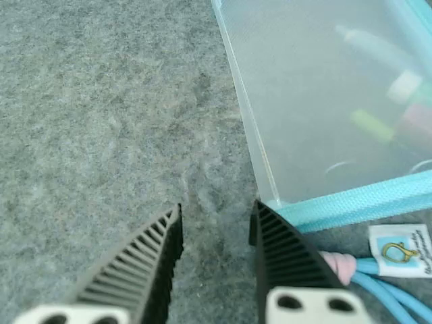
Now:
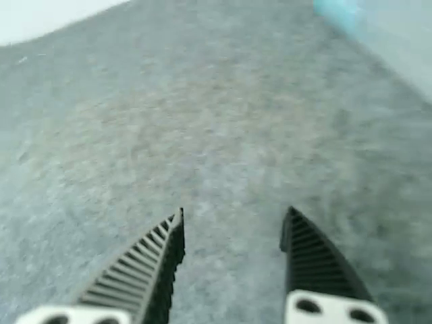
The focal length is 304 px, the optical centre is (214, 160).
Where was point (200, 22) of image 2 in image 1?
out of view
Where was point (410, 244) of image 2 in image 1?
hidden
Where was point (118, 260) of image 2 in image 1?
on the gripper
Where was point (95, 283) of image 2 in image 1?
on the gripper
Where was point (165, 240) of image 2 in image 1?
on the gripper
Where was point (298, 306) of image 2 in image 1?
on the gripper
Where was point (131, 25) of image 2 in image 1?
out of view
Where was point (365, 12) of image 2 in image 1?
out of view
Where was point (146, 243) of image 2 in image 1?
on the gripper
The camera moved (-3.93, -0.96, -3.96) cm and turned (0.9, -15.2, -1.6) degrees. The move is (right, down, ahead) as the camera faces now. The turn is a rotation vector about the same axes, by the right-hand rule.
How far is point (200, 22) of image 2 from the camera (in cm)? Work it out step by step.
Match in image 1: out of view, so can't triangulate
Estimated depth ≈ 29.4 cm
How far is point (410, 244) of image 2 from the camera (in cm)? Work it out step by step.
Match in image 1: hidden, so can't triangulate
Estimated depth ≈ 17.4 cm
